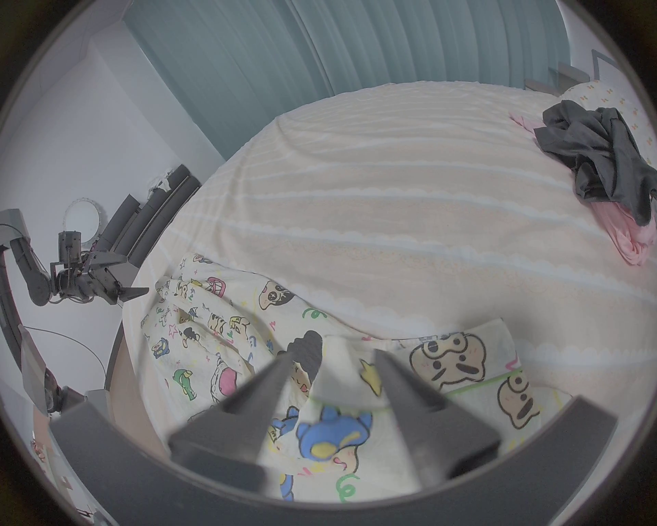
Q1. Which one is less deep in the scene, the surface at (219, 344) or the surface at (311, 221)?
A1. The surface at (219, 344).

Q2. From where this photo was taken, how far away is the surface at (209, 330)? In inches, please. Round it.
A2. Around 7in.

Q3. distance from the surface at (481, 298) to the surface at (171, 215)? In inches, please. Round it.
A3. Around 93in.

Q4. Give the depth of the surface at (481, 298) relative to the camera. In inches, please. Round it.
A4. Around 4in.

